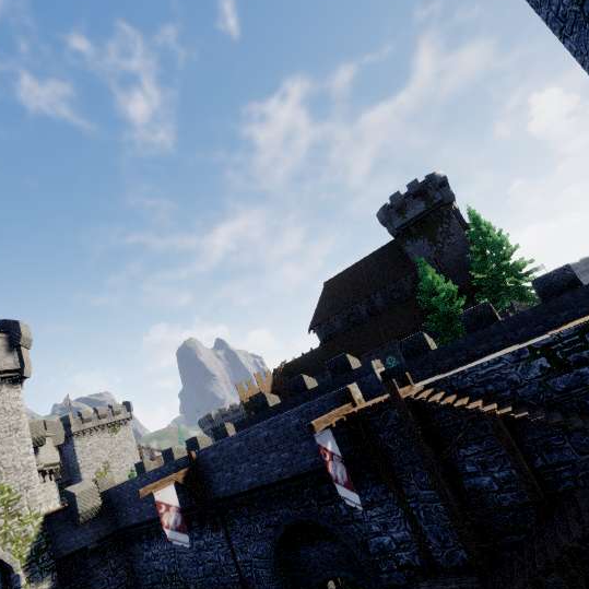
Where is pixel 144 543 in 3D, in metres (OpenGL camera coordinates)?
(-9.27, -15.48, -20.54)

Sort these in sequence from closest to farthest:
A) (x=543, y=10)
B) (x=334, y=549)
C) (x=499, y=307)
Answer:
(x=543, y=10)
(x=334, y=549)
(x=499, y=307)

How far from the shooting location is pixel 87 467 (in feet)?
167

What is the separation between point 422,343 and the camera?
1644 cm

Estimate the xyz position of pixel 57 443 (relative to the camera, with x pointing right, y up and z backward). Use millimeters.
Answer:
(-19404, -12199, -27359)

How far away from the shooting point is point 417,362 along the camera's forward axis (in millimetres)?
16206

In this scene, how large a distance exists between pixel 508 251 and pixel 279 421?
26.1 metres

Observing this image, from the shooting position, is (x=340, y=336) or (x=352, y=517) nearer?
(x=352, y=517)

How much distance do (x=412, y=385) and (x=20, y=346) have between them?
25173 millimetres

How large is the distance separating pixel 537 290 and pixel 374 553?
40.2 ft

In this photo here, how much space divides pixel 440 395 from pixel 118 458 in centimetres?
5972

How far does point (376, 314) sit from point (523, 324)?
1109 inches

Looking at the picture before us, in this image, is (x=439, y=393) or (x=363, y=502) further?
(x=363, y=502)

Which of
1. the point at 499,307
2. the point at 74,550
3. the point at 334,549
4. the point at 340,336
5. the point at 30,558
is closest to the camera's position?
the point at 334,549

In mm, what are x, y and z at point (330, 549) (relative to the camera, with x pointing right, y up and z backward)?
(1646, -11539, -15227)

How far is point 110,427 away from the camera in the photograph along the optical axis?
56.4 meters

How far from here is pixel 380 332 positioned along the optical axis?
39.1 meters

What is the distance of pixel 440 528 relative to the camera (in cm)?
1208

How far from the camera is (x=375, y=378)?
1687 cm

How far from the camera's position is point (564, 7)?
822 cm

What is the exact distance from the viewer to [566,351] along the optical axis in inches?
420

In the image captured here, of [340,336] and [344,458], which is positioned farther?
[340,336]

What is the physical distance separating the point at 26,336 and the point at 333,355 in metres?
30.0
